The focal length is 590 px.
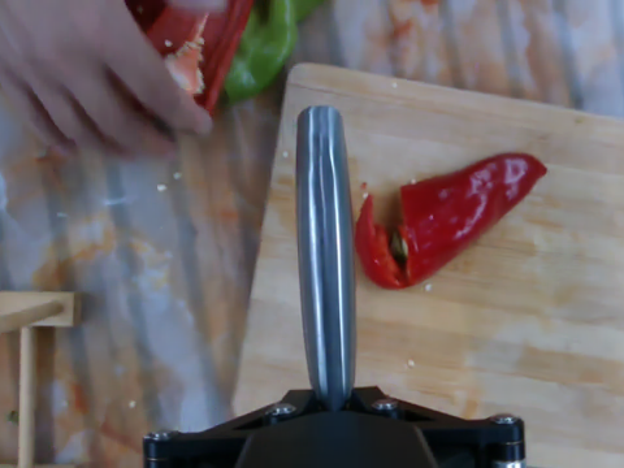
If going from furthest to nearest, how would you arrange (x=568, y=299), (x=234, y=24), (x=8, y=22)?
(x=568, y=299), (x=234, y=24), (x=8, y=22)

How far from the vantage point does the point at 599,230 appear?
0.39 m

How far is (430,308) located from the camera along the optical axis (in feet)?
1.27

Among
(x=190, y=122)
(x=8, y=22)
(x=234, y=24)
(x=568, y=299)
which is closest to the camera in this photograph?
(x=8, y=22)

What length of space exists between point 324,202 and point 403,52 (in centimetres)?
28.3

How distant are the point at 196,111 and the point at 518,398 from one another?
27.4cm

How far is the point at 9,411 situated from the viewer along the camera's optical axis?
0.40 meters

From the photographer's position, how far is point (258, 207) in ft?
1.32

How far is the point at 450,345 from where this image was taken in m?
0.39

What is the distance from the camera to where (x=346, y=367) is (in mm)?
153

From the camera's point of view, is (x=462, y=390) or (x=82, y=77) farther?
(x=462, y=390)

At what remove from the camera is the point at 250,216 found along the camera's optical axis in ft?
1.31

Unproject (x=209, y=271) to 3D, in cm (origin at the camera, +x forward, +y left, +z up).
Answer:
(39.9, 6.9, -2.5)

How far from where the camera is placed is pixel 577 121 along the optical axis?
1.282 ft

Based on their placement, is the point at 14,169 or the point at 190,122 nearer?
the point at 190,122

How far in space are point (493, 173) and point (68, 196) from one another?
280 millimetres

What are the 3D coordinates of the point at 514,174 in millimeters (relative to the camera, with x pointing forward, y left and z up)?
(374, -130, 38)

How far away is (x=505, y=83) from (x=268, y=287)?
0.708 ft

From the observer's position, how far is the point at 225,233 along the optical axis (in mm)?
399

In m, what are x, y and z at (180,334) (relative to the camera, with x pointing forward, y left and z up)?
(0.399, 0.088, -0.068)

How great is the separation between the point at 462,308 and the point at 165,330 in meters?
0.20

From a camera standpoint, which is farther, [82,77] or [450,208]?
[450,208]

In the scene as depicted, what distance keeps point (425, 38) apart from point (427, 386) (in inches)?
9.34
